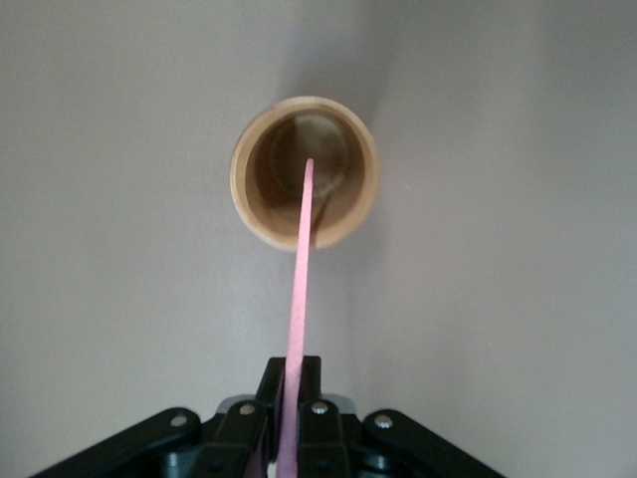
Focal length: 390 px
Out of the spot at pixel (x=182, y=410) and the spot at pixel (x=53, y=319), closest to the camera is the spot at pixel (x=182, y=410).
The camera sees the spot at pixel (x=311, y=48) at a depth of 11.7 inches.
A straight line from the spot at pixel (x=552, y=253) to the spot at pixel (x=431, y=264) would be 4.4 inches long.
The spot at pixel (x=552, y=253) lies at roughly 13.9 inches from the camera.
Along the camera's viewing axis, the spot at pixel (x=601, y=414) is 16.1 inches out.
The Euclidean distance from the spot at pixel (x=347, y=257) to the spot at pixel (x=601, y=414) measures 13.0 inches.
